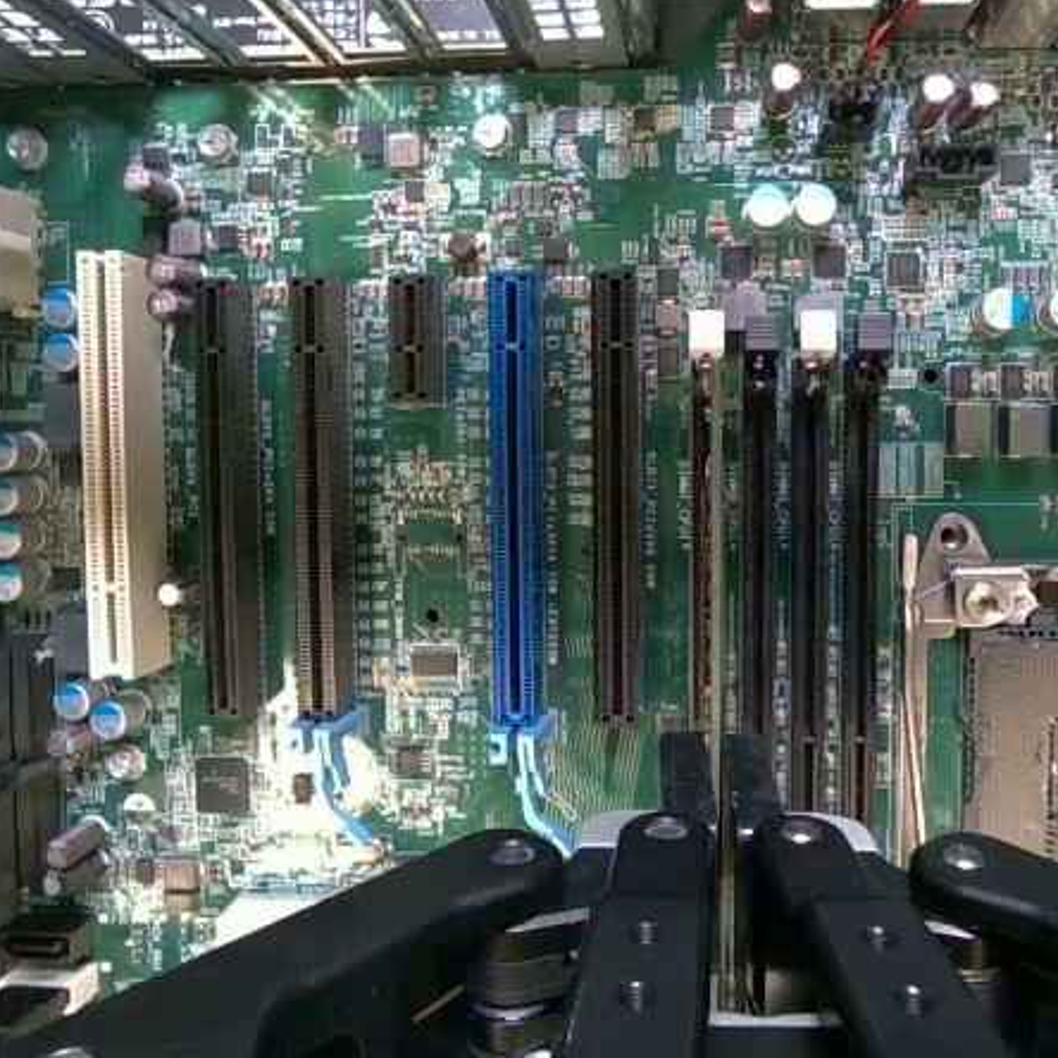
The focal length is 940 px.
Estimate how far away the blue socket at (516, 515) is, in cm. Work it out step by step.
Actual size ≈ 9.0 cm
Edge pixels: (513, 270), (520, 727)
Size in pixels = √((520 - 513)² + (727 - 270)²) = 457 px
Depth = focal length · actual size / size in pixels = 940 · 9.0 / 457 = 18.5 cm
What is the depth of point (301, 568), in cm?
19.1
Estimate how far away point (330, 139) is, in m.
0.192
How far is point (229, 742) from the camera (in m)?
0.200
